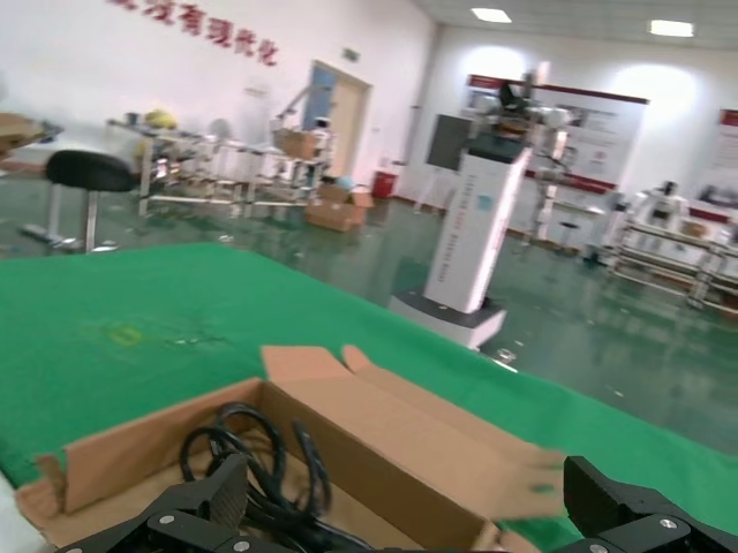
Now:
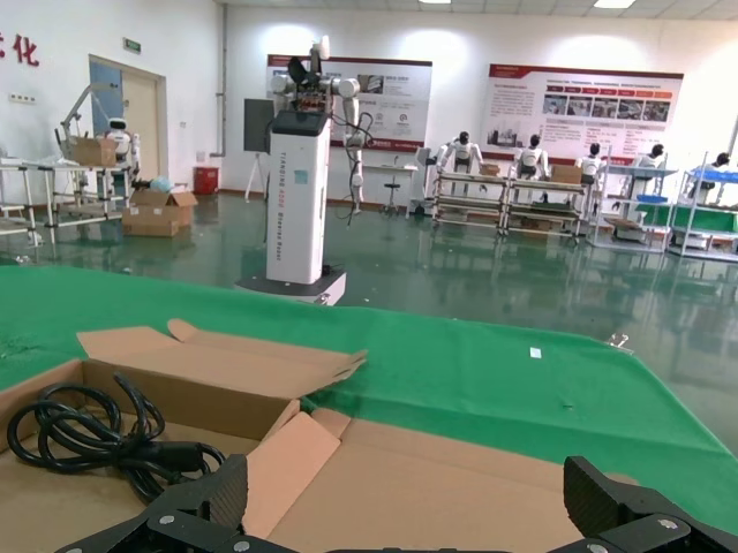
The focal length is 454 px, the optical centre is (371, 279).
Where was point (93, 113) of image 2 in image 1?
[305, 110]
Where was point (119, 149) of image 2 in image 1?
[318, 145]
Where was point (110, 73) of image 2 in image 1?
[326, 77]
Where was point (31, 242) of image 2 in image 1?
[231, 213]
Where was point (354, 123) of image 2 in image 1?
[554, 157]
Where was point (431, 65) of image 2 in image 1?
[648, 103]
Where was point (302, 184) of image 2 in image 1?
[484, 211]
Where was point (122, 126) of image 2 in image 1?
[326, 125]
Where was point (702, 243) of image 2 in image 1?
out of view
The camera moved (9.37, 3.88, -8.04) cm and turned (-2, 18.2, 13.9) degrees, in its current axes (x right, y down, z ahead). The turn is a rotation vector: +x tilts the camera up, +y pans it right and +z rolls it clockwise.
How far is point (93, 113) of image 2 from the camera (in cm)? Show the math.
Same point in image 1: (305, 110)
Lens distortion: small
With the camera's turn undone = (305, 110) rotated by (2, -18.2, -13.9) degrees = (95, 113)
Shift in x = 95 − 93 = 2 px, too small to triangulate
Depth ≈ 525.5 cm
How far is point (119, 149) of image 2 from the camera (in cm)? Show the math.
Same point in image 1: (318, 145)
Lens distortion: small
With the camera's turn undone = (318, 145) rotated by (2, -18.2, -13.9) degrees = (122, 150)
Shift in x = 122 − 119 = 3 px, too small to triangulate
Depth ≈ 500.4 cm
